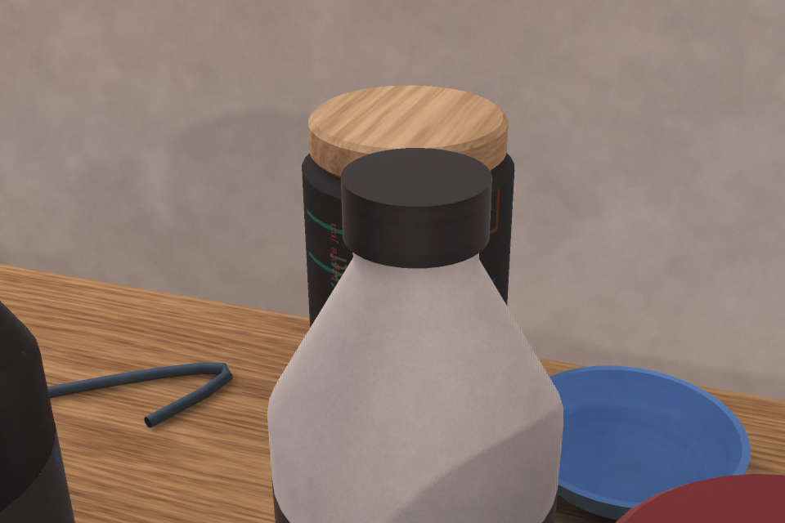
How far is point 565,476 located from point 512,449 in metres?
0.197

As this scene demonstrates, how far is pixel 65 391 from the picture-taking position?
1.451ft

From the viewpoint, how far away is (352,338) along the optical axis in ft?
0.655

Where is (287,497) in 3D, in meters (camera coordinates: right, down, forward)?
(-0.022, 0.050, 0.213)

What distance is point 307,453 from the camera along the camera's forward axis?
203 millimetres

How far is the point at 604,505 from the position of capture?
0.346 m

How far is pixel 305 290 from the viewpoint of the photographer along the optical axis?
737 millimetres

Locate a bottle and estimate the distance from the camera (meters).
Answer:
(415, 367), 0.195 meters

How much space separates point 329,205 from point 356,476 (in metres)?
0.176

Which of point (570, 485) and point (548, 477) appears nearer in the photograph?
point (548, 477)

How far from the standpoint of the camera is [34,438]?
210mm

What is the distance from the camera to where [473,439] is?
0.197 meters

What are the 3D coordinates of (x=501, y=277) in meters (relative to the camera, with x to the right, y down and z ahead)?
(0.042, 0.006, 0.384)

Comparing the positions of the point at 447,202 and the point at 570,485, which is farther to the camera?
the point at 570,485

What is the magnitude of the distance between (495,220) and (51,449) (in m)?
0.192

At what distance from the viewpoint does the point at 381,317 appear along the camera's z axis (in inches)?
7.74

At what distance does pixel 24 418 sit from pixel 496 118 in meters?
0.218

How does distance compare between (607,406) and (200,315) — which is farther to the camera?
(200,315)
